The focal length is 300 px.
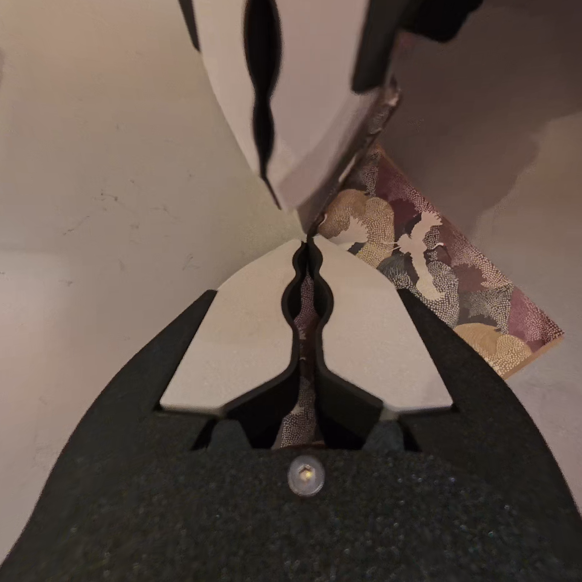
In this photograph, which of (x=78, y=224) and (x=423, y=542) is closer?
(x=423, y=542)

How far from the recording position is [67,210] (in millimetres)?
191

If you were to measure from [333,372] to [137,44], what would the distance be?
227mm

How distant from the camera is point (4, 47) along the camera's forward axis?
0.214m

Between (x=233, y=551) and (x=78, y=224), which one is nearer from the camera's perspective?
(x=233, y=551)

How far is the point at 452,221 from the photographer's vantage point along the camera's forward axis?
4.94 inches

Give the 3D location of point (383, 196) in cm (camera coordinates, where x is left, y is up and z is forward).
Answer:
(-4.4, 4.5, 13.4)

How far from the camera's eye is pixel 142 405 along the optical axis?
0.223ft

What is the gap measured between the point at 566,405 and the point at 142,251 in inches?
8.18

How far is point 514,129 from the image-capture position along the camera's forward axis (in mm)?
118

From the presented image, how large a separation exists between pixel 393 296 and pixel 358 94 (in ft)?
0.185

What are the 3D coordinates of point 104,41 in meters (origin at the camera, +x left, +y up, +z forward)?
(0.117, 0.160, 0.187)

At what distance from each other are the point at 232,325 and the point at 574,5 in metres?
0.191

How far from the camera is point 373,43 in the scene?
61 millimetres

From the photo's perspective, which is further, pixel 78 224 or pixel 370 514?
pixel 78 224

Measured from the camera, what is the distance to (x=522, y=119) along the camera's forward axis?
11.7 cm

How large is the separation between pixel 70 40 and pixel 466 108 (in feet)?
0.817

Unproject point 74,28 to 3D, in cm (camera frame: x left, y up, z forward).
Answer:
(14.2, 17.5, 19.6)

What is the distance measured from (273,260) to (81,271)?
138 mm

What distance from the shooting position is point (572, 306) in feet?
0.367

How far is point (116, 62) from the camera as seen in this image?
0.604 ft
